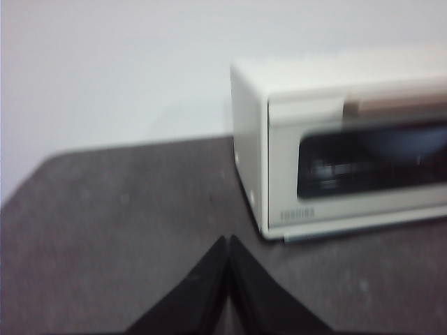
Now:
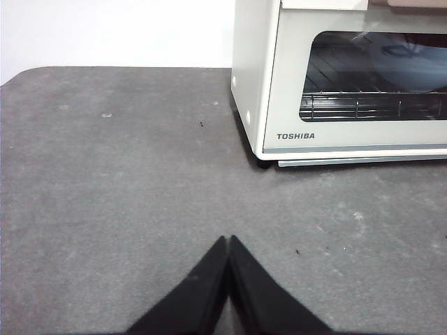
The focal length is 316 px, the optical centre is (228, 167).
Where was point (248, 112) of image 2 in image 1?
[251, 193]
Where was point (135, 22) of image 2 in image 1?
[144, 106]
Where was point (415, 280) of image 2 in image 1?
out of view
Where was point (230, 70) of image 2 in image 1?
[232, 137]
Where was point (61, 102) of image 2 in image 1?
[83, 189]
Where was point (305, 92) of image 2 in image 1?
[300, 177]
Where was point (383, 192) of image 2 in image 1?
[385, 258]
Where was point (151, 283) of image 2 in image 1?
out of view
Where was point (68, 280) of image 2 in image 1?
out of view
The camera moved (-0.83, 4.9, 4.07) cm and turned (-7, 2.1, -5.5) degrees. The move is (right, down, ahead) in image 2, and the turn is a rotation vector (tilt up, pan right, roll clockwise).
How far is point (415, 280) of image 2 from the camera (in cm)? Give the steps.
Match in image 1: out of view, so can't triangulate
Depth ≈ 25.7 cm
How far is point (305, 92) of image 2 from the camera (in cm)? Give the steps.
Match in image 1: (300, 177)
Lens distortion: small
With the camera's turn undone = (300, 177) rotated by (7, -2.1, 5.5) degrees = (289, 145)
Parallax in y = 145 − 92 = 53 px
Pixels from centre = 145 − 167 = -22 px
Depth = (focal length × move down − pixels from centre × move ahead) / parallax = (316 × 4.9 − (-22) × 4.07) / 53 = (1548.4 − (-89.54)) / 53 = 1637.94 / 53 = 30.9 cm
